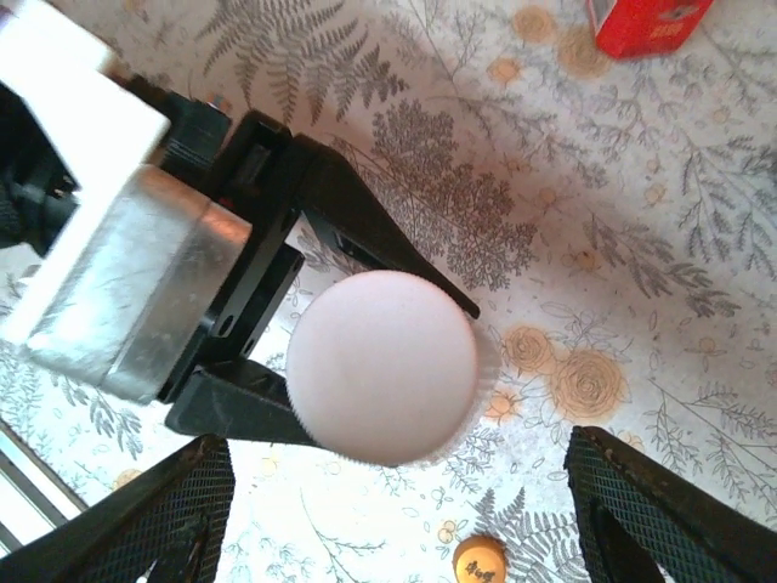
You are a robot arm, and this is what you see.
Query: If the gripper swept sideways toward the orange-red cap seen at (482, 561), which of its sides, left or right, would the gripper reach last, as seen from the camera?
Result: right
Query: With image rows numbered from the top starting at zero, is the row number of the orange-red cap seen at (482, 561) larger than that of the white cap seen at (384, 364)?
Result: yes
